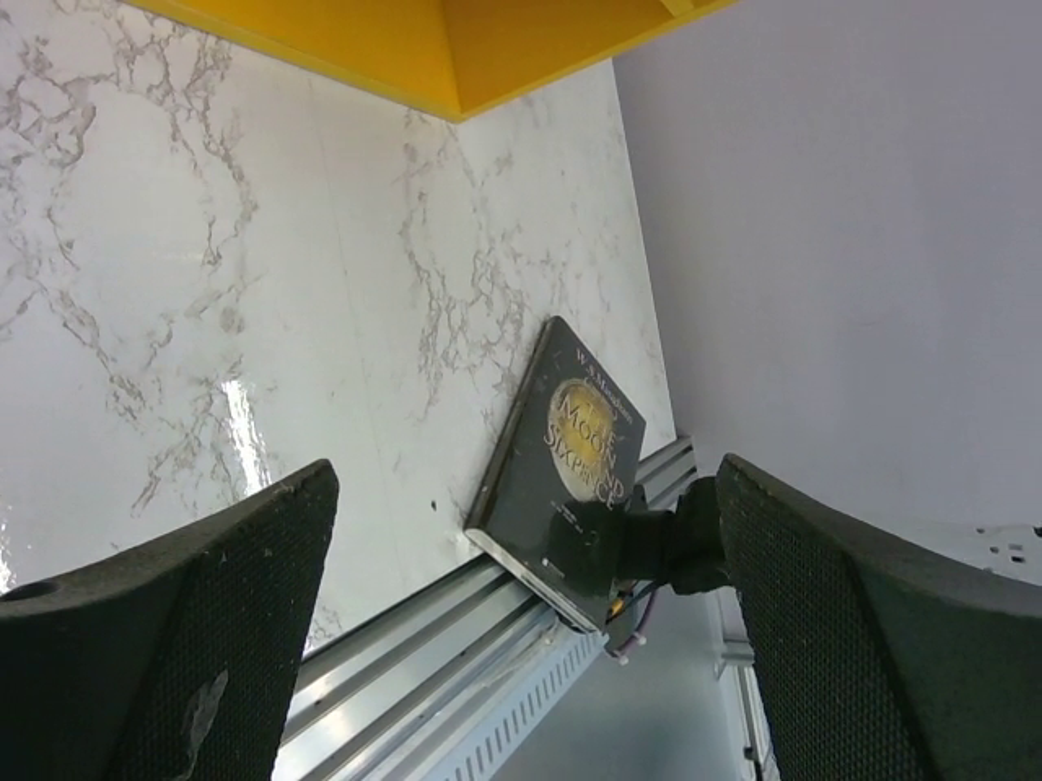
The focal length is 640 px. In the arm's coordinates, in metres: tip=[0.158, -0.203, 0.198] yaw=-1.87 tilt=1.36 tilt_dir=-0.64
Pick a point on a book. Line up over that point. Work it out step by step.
Book: pixel (562, 467)
Going straight down, the gripper lands at: (112, 519)
Error right in the picture: about 0.311 m
Error up in the picture: about 0.065 m
Picture right, in the arm's axes = (cos(yaw), sin(yaw)) = (cos(-1.87), sin(-1.87)) = (-0.295, -0.956)
Picture up, in the arm's axes = (-sin(yaw), cos(yaw)) = (0.956, -0.295)
Move = error right * picture right + error up * picture up = 0.311 * (-0.295, -0.956) + 0.065 * (0.956, -0.295) = (-0.030, -0.316) m
New position = tip + move = (0.158, -0.203) + (-0.030, -0.316) = (0.128, -0.519) m
Length of the move = sqrt((-0.030)^2 + (-0.316)^2) = 0.317 m
Lined up before the move (within 0.02 m)? 0.317 >= 0.02, so no
